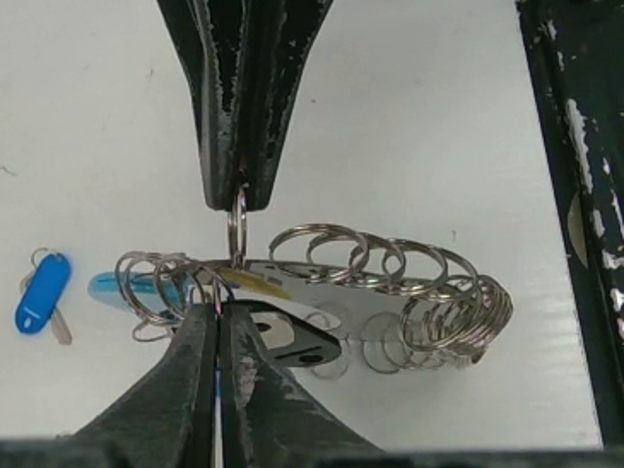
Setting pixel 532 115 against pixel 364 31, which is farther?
pixel 364 31

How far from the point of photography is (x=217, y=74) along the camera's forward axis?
0.120 metres

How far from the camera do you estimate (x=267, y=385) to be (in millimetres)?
96

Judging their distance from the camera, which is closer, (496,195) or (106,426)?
(106,426)

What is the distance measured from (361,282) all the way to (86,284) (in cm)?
22.7

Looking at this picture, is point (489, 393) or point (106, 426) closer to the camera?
point (106, 426)

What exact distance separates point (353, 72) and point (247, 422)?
298mm

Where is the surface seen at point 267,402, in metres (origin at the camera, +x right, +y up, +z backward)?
(-0.006, -0.023, -0.090)

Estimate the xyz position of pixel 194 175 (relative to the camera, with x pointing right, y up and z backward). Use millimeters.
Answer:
(-65, 32, -361)

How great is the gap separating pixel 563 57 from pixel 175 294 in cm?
24.6

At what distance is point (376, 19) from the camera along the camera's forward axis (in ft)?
1.204

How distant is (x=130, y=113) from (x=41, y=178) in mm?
68

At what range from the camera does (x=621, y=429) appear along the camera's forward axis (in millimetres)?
269

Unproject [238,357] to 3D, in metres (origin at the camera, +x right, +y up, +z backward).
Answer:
(-0.012, -0.020, -0.108)

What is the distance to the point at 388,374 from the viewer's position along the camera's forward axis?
0.298 m

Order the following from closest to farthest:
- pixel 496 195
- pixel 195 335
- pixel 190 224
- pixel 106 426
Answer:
pixel 106 426
pixel 195 335
pixel 496 195
pixel 190 224

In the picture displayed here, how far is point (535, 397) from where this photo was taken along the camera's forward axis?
281mm

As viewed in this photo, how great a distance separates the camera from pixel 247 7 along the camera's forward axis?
11.2cm

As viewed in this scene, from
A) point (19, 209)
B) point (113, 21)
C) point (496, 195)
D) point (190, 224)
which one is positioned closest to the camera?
point (496, 195)

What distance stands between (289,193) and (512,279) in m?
0.114

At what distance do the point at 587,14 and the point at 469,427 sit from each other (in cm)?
20.1

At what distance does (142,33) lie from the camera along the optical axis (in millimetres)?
410

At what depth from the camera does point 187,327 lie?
12.5 centimetres
